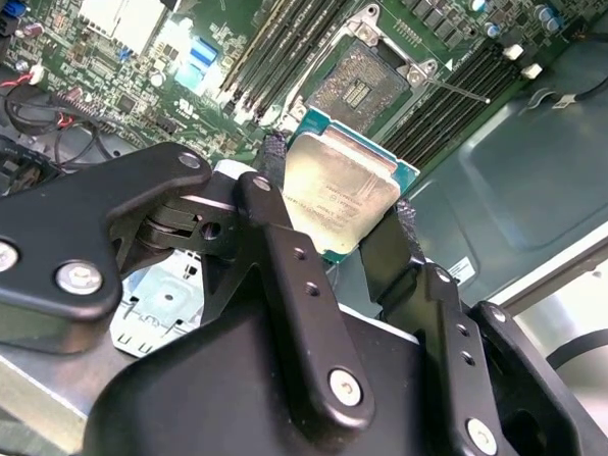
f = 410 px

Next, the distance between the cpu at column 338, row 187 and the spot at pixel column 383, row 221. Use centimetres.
2.2cm
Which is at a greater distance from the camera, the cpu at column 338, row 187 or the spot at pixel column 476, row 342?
the cpu at column 338, row 187
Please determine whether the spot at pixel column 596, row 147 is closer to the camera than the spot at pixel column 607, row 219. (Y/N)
N
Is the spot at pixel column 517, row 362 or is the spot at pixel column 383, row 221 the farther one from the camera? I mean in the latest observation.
the spot at pixel column 383, row 221
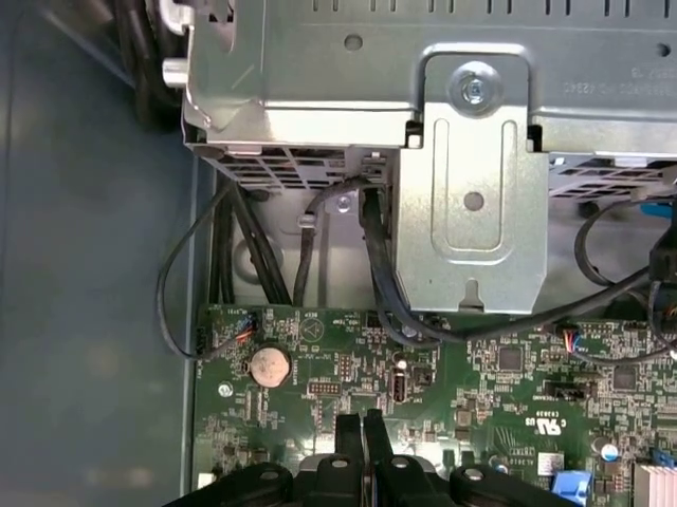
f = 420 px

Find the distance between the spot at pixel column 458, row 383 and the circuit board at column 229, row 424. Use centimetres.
12.1cm
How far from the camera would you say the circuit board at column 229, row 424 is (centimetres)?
21.8cm
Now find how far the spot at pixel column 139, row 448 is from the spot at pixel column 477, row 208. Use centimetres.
15.9cm
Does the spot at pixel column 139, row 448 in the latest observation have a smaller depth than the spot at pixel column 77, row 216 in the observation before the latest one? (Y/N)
N
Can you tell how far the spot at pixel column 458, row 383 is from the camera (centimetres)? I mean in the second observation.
21.4cm
